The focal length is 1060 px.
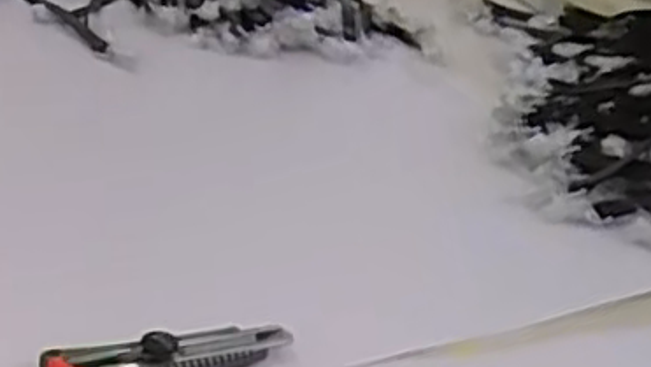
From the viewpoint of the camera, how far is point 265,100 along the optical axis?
4.048ft

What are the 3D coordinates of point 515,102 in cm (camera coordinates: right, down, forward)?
(18.6, -8.1, 106.9)

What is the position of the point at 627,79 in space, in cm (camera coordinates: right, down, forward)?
(30.1, -10.5, 109.7)

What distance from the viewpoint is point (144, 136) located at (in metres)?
1.26

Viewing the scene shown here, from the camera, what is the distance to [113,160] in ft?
4.28

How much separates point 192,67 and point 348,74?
0.589 ft

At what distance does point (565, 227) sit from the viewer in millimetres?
894

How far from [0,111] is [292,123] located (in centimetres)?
36.5

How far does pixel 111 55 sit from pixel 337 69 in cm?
25.9

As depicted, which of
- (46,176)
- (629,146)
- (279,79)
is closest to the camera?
(629,146)

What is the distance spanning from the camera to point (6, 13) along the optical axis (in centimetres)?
120.6

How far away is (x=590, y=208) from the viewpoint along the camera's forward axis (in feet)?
2.96

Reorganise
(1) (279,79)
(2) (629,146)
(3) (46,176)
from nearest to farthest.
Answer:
1. (2) (629,146)
2. (1) (279,79)
3. (3) (46,176)

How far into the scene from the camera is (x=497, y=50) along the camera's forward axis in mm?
1311

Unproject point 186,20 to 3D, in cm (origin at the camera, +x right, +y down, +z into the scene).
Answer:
(-16.3, -19.1, 122.5)

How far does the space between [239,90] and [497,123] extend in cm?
31.3

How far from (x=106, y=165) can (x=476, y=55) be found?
47.5cm

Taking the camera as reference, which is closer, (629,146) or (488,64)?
(629,146)

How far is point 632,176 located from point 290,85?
433 millimetres

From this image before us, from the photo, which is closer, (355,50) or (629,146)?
(629,146)

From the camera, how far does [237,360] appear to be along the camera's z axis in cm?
64.2

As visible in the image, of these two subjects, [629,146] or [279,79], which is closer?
[629,146]

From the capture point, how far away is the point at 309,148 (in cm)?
125.8
